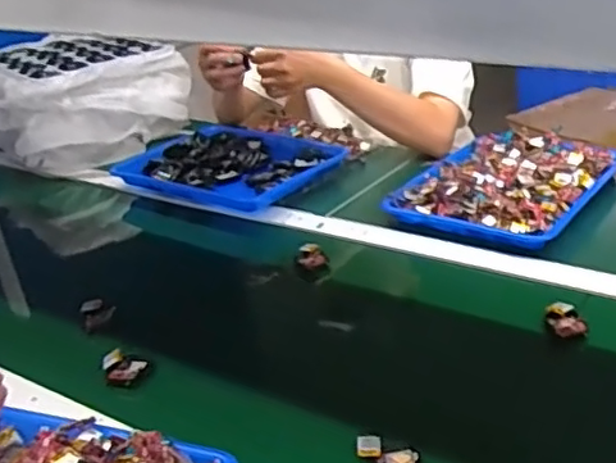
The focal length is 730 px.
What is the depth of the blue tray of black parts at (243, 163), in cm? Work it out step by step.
Edges: (110, 170), (348, 152)
Physical span ≈ 38.8 cm
Span in the image = √((348 − 110)² + (170 − 152)²) = 239 px
Depth = focal length × physical span ÷ span in the image = 730 × 38.8 ÷ 239 = 118.5 cm
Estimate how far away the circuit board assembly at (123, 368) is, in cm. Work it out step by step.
Edges: (101, 367), (150, 367)
Physical span ≈ 5.2 cm
Span in the image = 150 − 101 = 49 px
Depth = focal length × physical span ÷ span in the image = 730 × 5.2 ÷ 49 = 77.5 cm
